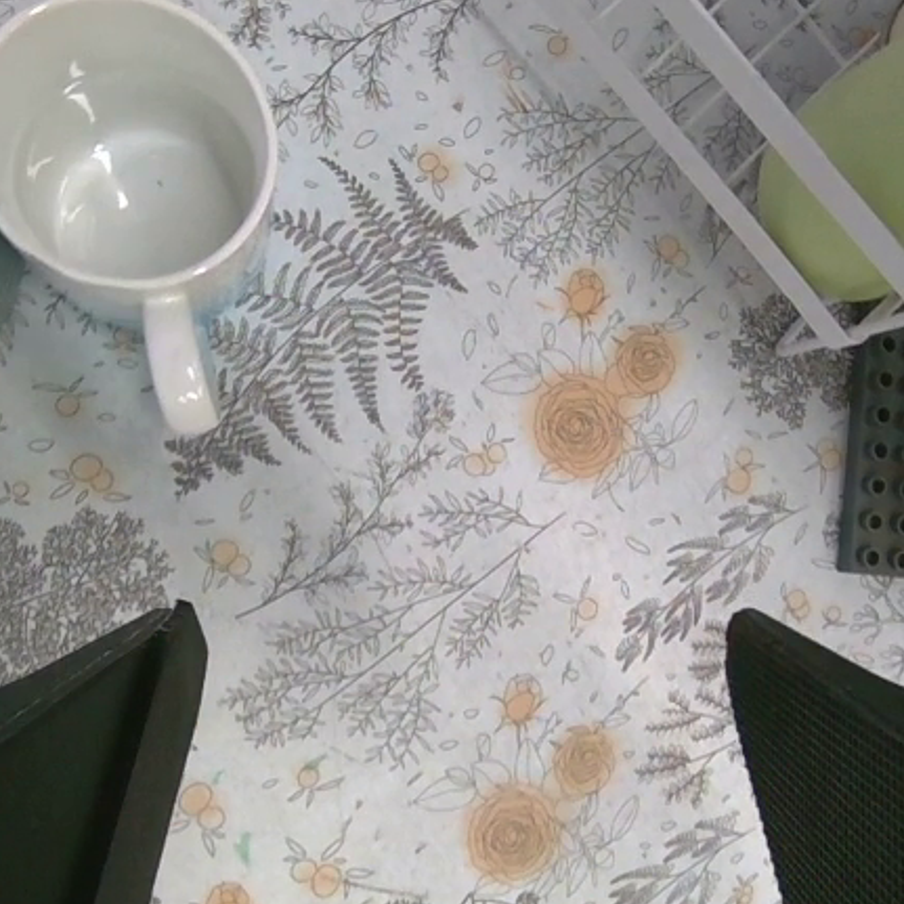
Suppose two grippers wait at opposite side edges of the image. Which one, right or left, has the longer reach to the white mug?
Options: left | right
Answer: right
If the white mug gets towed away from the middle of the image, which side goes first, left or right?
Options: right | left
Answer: left
